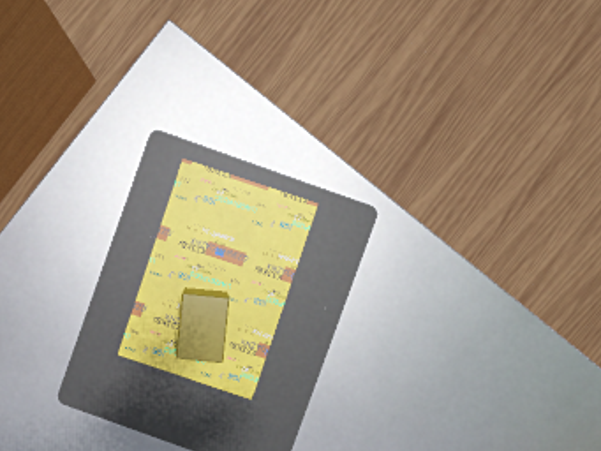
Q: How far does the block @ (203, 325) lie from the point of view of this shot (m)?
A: Approximately 0.43 metres.
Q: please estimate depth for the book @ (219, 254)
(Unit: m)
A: Its depth is about 0.49 metres.
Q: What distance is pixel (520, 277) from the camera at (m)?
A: Maybe 1.52 metres.
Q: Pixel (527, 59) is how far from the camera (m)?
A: The camera is 1.55 metres from pixel (527, 59).
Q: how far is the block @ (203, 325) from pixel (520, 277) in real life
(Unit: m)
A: They're about 1.26 metres apart.
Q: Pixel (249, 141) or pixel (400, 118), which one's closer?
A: Pixel (249, 141) is nearer the lens.
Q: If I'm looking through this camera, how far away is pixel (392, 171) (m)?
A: Its depth is about 1.48 metres.
